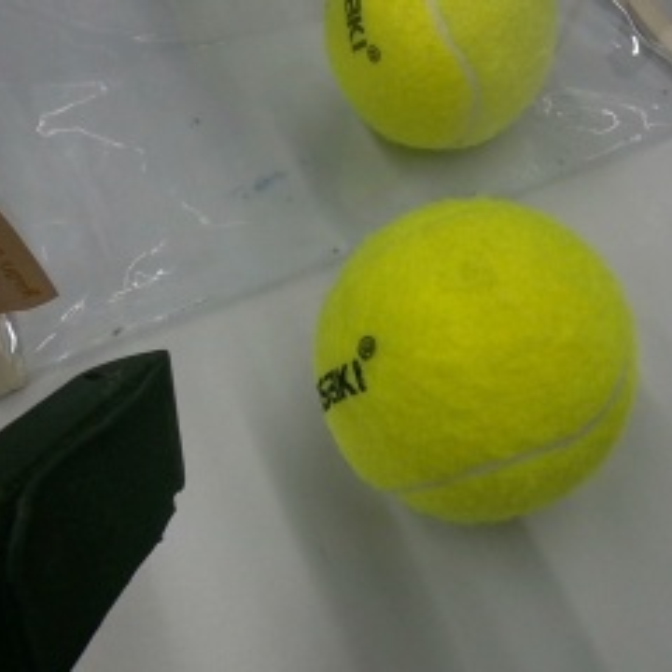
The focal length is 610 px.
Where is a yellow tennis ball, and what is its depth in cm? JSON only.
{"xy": [474, 365], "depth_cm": 9.7}
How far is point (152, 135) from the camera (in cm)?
19.8
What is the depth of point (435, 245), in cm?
10.6
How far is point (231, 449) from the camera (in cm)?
15.1
